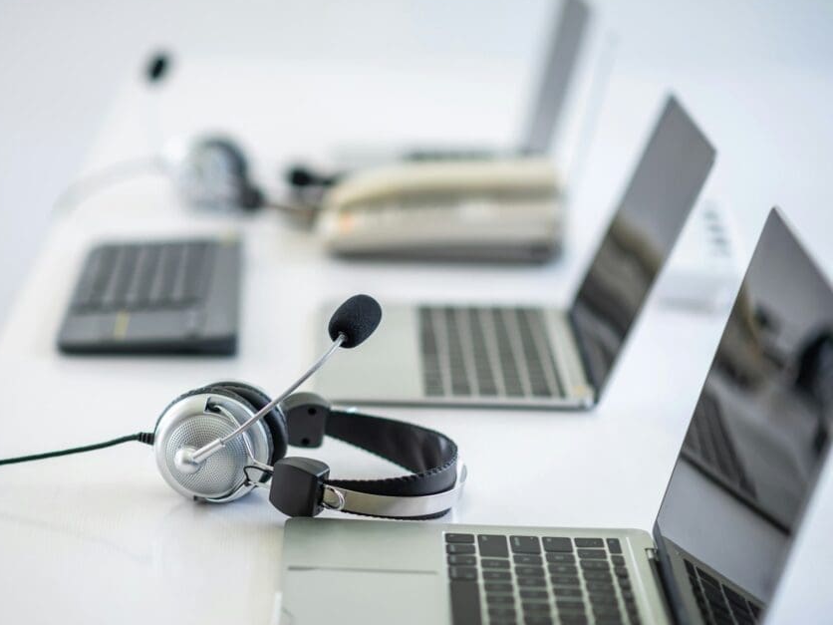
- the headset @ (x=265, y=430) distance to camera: 99.5 centimeters.
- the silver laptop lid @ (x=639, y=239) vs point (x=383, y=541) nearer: Point (x=383, y=541).
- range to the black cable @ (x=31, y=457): 104.5 centimeters.
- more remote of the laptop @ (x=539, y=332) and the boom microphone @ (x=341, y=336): The laptop.
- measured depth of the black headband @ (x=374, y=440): 105.7 centimeters.
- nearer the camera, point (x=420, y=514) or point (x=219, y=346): Point (x=420, y=514).
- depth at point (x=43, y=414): 111.5 centimeters.
